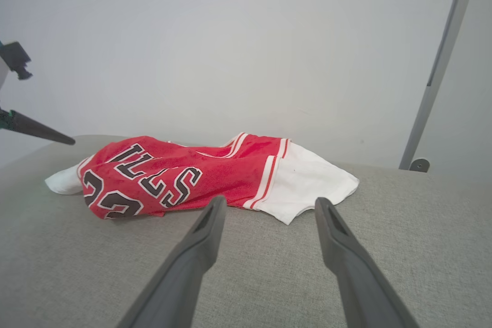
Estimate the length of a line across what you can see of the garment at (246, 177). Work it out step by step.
Real size ≈ 46.2 cm
Opposite edges: (58, 172), (358, 181)
Apparent size = √((358 − 58)² + (181 − 172)²) = 300 px
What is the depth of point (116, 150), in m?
0.304
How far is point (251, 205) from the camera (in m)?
0.286
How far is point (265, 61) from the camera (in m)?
0.516
